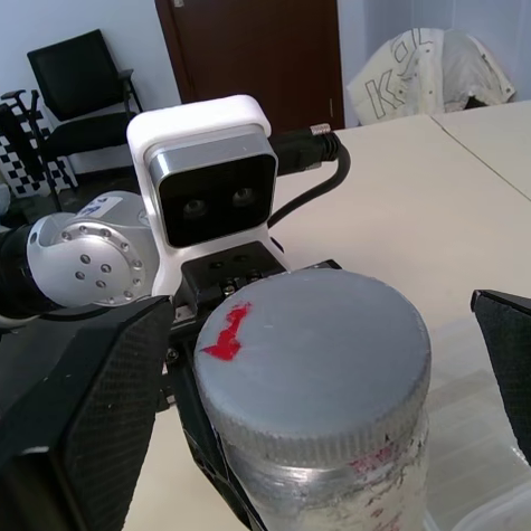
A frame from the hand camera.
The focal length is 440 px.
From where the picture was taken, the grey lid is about 84 millimeters away.
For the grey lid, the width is 47 millimeters.
